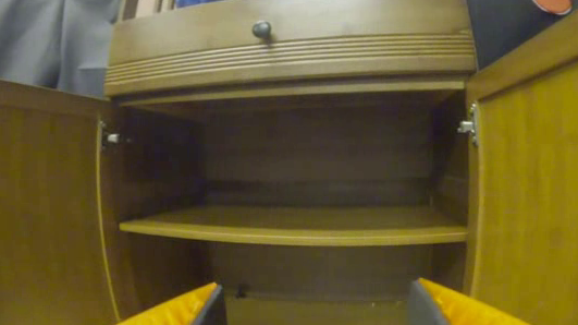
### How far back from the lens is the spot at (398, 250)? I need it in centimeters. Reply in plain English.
About 78.7 centimetres from the camera.

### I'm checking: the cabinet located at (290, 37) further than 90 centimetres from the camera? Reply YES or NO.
NO.

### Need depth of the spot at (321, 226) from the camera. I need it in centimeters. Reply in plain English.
That's 53.2 centimetres.

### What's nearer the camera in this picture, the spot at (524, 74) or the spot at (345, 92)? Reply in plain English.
Pretty sure it's the spot at (524, 74).

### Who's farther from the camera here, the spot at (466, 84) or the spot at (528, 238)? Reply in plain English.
It's the spot at (466, 84).

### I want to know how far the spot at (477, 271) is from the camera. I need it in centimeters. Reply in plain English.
I'd say 38.0 centimetres.

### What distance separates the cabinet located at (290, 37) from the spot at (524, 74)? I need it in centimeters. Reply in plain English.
29.7 centimetres or so.

